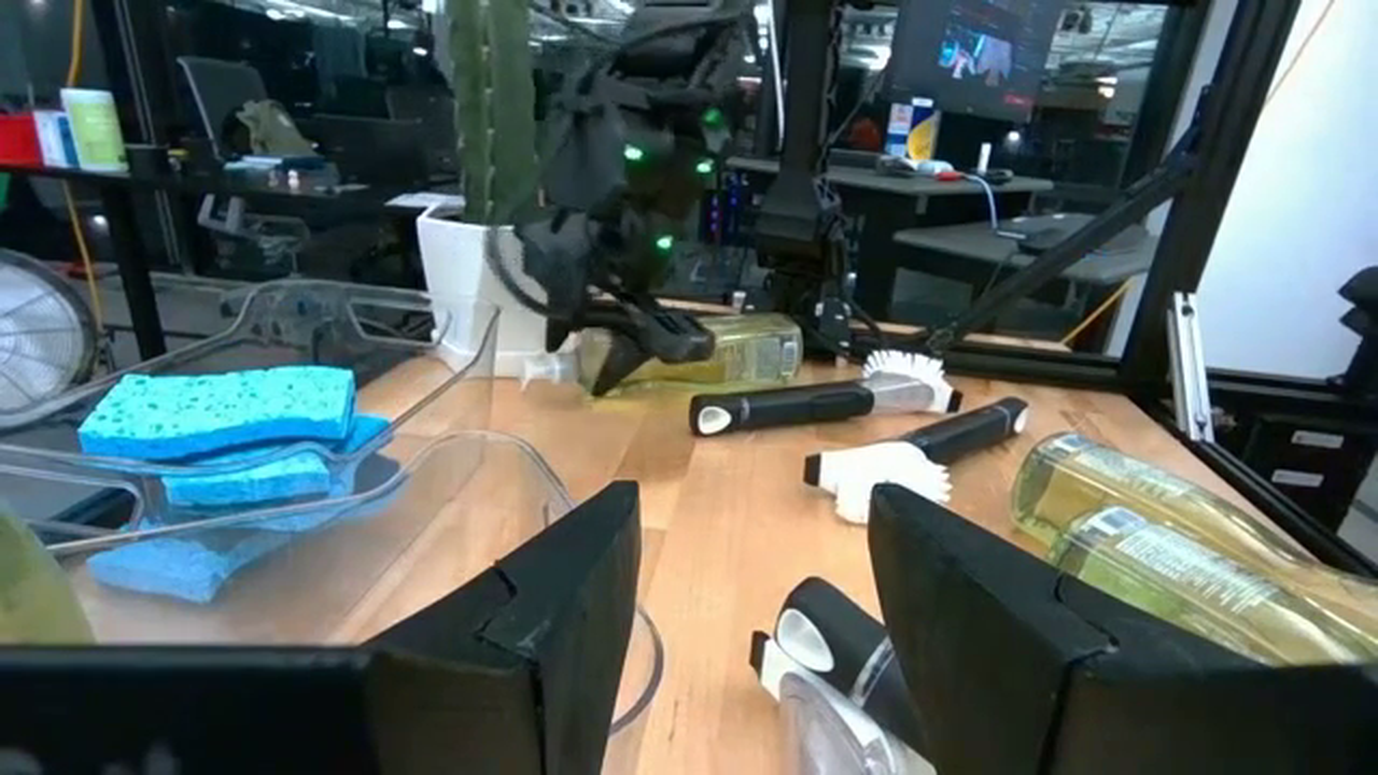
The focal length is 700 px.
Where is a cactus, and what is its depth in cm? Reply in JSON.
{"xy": [504, 160], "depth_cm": 57.9}
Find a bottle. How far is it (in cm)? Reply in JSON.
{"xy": [1135, 530], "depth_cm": 34.7}
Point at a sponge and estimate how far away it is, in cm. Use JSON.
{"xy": [164, 418], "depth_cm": 31.5}
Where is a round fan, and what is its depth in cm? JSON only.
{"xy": [46, 313], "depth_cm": 176.0}
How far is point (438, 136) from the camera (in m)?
2.370
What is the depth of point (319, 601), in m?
0.341
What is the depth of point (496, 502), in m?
0.443
